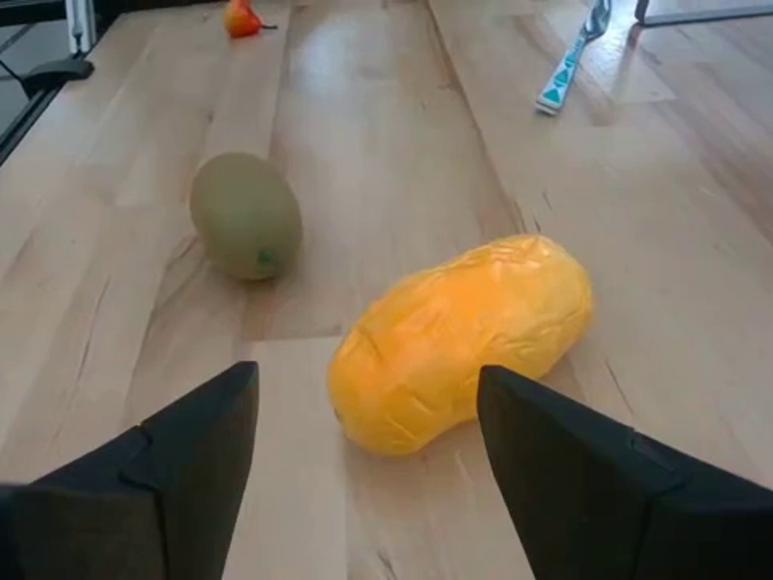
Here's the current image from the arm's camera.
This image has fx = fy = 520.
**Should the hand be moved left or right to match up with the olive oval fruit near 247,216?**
left

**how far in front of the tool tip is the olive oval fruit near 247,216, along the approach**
approx. 5.1 in

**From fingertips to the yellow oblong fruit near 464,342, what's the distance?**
approx. 2.5 in

